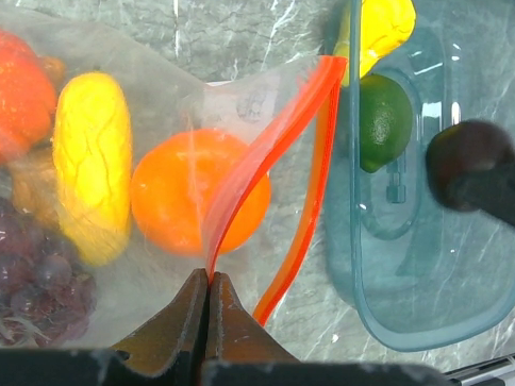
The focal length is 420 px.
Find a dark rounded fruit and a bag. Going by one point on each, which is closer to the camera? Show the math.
Dark rounded fruit: at (472, 146), depth: about 27.3 cm
Bag: at (71, 172), depth: about 24.3 cm
Compare the depths: 24.3 < 27.3
Answer: bag
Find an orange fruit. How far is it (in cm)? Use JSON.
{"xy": [178, 178], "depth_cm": 24.2}
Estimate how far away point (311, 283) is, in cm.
41.4
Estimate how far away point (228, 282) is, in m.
0.132
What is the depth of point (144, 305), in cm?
33.6
